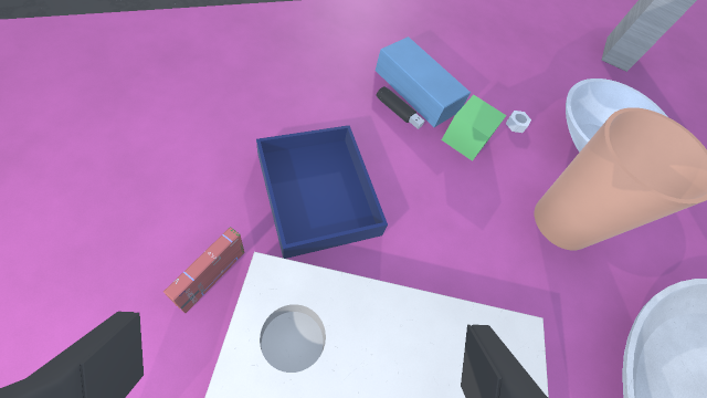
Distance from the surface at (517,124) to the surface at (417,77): 11.0 cm
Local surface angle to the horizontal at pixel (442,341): 0°
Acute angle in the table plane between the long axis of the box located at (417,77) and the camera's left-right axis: 51°
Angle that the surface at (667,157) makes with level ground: 84°
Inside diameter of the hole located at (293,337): 4.1 cm
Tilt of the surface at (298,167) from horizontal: 0°
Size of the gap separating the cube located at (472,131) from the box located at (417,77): 0.6 cm
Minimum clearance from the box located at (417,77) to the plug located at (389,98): 0.8 cm
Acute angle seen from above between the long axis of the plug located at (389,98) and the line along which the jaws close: 44°
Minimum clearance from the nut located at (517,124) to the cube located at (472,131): 3.0 cm
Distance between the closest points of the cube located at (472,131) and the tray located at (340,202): 9.0 cm
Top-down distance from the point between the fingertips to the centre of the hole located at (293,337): 2.8 cm
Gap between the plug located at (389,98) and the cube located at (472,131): 2.2 cm
